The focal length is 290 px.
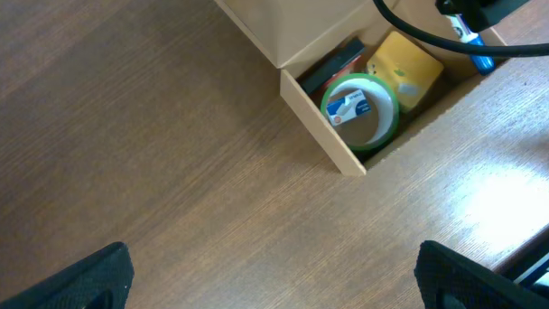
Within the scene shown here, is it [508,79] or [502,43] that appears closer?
[502,43]

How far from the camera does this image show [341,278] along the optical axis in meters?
0.378

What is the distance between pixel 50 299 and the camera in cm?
6.2

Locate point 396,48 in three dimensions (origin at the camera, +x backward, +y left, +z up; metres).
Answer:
(-0.370, -0.156, 0.136)

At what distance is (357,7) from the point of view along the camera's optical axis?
294 mm

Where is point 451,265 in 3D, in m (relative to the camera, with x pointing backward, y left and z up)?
(-0.077, -0.047, -0.030)

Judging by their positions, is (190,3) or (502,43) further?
(190,3)

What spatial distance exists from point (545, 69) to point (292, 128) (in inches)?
13.66

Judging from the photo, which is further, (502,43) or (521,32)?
(521,32)

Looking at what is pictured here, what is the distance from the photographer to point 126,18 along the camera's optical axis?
1.310 feet

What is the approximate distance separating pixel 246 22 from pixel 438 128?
27.8cm

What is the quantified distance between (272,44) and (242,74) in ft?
0.346

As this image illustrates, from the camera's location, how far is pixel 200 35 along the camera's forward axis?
15.57 inches

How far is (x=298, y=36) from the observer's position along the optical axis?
0.294 m

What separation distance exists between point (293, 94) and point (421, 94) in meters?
0.163

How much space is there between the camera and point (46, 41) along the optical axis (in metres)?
0.401

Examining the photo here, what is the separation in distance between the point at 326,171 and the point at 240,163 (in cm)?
11.3

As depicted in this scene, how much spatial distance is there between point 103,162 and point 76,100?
0.303ft

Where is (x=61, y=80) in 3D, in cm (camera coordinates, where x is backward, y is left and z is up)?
(-39.8, 29.0, 10.0)

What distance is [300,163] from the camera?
0.385 metres

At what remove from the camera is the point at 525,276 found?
36.0 centimetres
